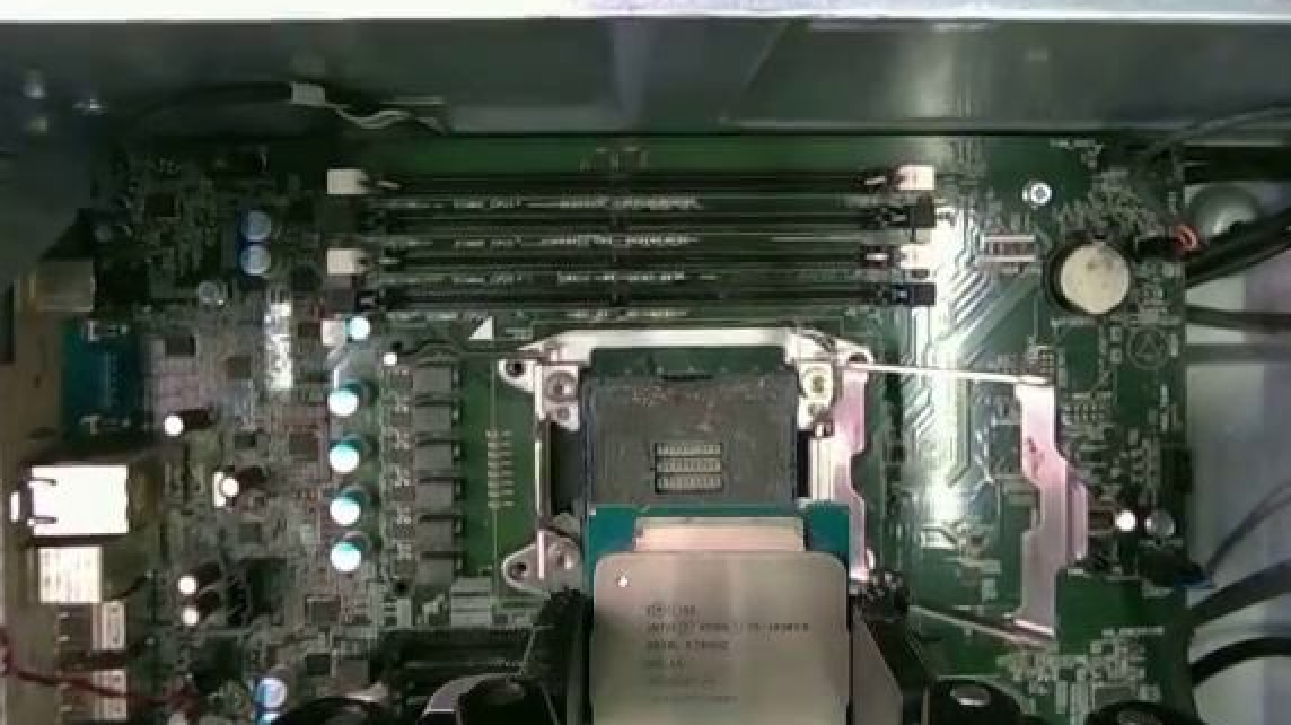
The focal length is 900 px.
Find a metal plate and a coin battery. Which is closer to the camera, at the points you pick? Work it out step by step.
Metal plate: at (1052, 488), depth ≈ 19.9 cm
Coin battery: at (1091, 278), depth ≈ 24.8 cm
Depths: 19.9 < 24.8
Answer: metal plate
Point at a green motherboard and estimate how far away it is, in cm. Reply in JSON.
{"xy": [962, 287], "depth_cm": 25.3}
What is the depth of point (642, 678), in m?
0.149
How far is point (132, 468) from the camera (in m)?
0.217
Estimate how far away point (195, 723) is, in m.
0.241
